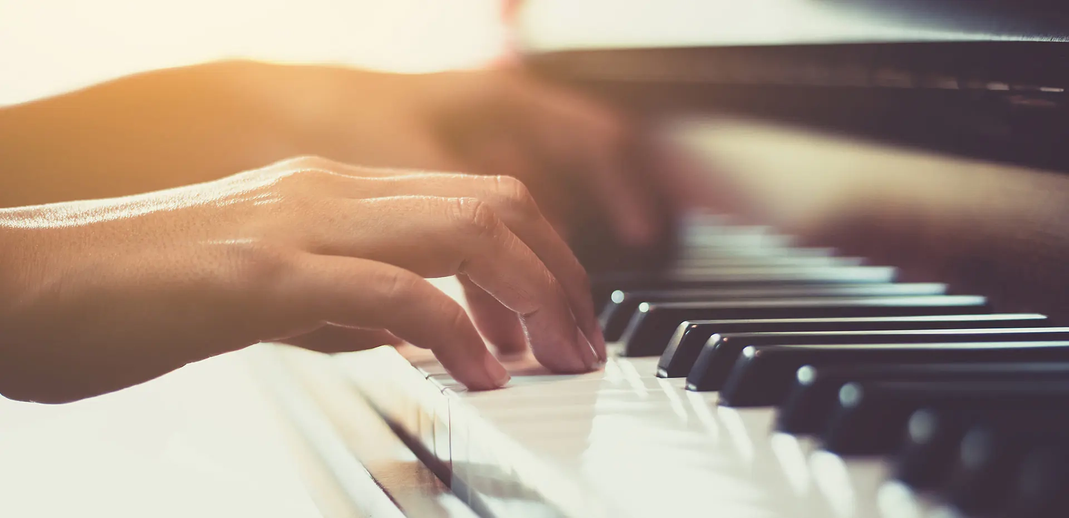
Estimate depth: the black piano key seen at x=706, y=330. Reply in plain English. The camera sees the black piano key seen at x=706, y=330 at a depth of 320 mm.
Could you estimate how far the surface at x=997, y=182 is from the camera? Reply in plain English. The camera is separated from the surface at x=997, y=182 by 342 mm.
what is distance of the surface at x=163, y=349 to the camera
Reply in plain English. The depth at the surface at x=163, y=349 is 337 mm.
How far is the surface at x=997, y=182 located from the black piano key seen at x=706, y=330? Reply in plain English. The real-world distance between the surface at x=997, y=182 and the black piano key seen at x=706, y=330 is approximately 87 mm.
